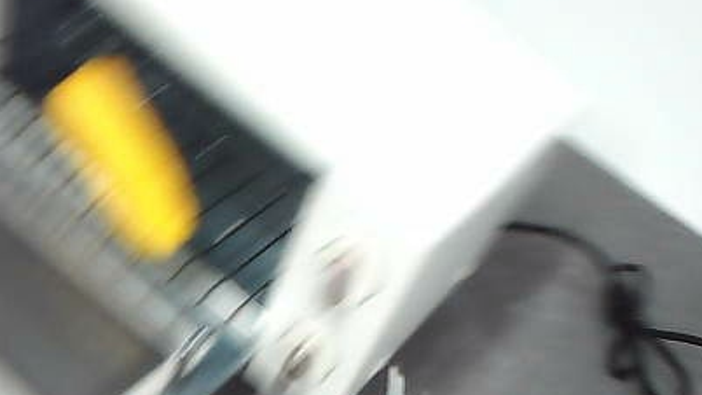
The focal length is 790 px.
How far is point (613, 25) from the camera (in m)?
0.801
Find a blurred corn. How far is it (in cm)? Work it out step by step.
Position in the image: (124, 152)
Edge pixels: (75, 70), (178, 251)
Span in pixels = √((178 - 75)² + (251 - 70)²) = 208 px
Actual span ≈ 13.0 cm
Distance from the camera = focal length × actual span / span in pixels = 790 × 13.0 / 208 = 49.4 cm
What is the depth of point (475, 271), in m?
0.686
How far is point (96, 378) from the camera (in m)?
0.485
